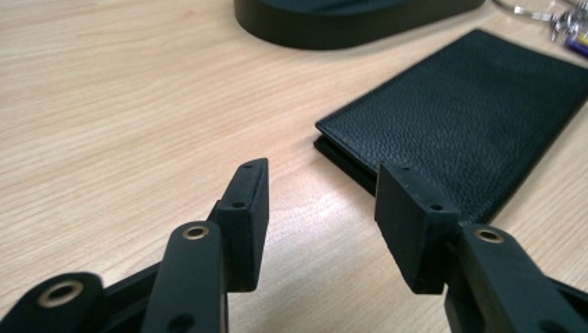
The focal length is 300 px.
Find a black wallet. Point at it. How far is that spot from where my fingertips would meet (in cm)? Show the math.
Where the fingertips would meet: pixel (319, 186), depth ≈ 11.4 cm
Black wallet: pixel (463, 120), depth ≈ 18.1 cm
Forward = object depth − fingertip depth = 18.1 − 11.4 = 6.7 cm
Right of the fingertips ≈ 9.3 cm
Down from the fingertips ≈ -3.6 cm
Straight-line distance = √(forward² + right² + down²) = √(6.7² + 9.3² + (-3.6)²) = 12.0 cm
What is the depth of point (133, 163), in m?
0.165
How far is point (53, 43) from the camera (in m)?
0.238
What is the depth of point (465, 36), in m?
0.248
